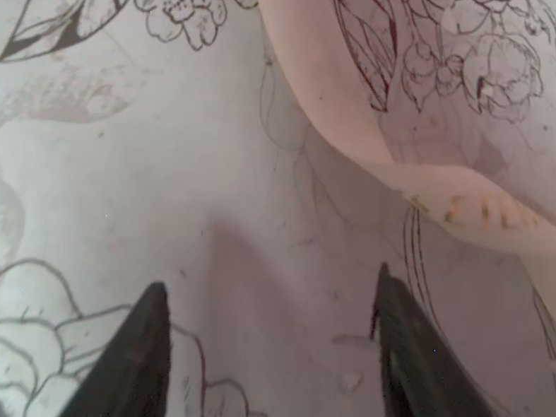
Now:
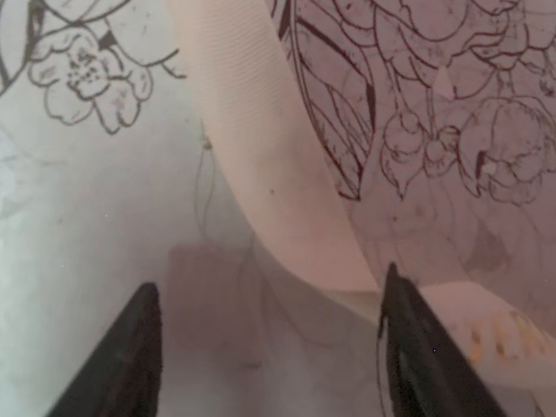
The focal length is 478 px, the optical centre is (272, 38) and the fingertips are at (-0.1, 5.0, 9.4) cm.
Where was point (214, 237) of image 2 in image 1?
[274, 137]
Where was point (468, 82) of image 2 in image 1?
[468, 20]
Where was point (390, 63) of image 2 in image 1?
[407, 4]
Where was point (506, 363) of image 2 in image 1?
[508, 231]
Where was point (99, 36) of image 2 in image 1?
out of view
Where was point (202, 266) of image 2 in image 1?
[266, 159]
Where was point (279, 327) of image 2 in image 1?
[326, 212]
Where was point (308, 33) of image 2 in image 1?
out of view
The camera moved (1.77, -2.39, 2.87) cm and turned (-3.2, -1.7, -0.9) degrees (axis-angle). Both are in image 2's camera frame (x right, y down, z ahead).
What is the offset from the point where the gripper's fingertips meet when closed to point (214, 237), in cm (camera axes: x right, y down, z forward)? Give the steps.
In image 1: (274, 137)
Lens distortion: small
With the camera's turn undone = (274, 137) rotated by (3.2, 1.7, 0.9) degrees = (287, 110)
Shift in y = 110 − 237 = -127 px
Pixels from centre = 110 − 38 = 72 px
Depth = (focal length × move down − pixels from centre × move ahead) ÷ shift = (478 × (-2.39) − 72 × 2.87) ÷ (-127) = (-1142.42 − 206.64) ÷ (-127) = -1349.06 ÷ (-127) = 10.6 cm
Right of the camera ≈ -1.3 cm
Down from the camera ≈ 4.1 cm
From the fingertips = (right, down, depth) − fingertips = (-1.3, 4.1, 10.6) − (-0.1, 5.0, 9.4) = (-1.2, -0.9, 1.2) cm
Is that point where the fingertips would close? maybe
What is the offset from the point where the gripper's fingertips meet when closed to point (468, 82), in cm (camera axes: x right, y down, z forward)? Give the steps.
In image 1: (468, 20)
Lens distortion: small
With the camera's turn undone = (468, 20) rotated by (3.2, 1.7, 0.9) degrees = (486, -4)
Shift in y = -4 − 82 = -86 px
Pixels from centre = -4 − 38 = -42 px
Depth = (focal length × move down − pixels from centre × move ahead) ÷ shift = (478 × (-2.39) − (-42) × 2.87) ÷ (-86) = (-1142.42 − (-120.54)) ÷ (-86) = -1021.88 ÷ (-86) = 11.9 cm
Right of the camera = (x − centre x) × depth ÷ focal length = (468 − 272) × 11.9 ÷ 478 = 4.9 cm
Down from the camera = (y − centre y) × depth ÷ focal length = (82 − 38) × 11.9 ÷ 478 = 1.1 cm
From the fingertips = (right, down, depth) − fingertips = (4.9, 1.1, 11.9) − (-0.1, 5.0, 9.4) = (5.0, -3.9, 2.5) cm
Is that point where the fingertips would close? no
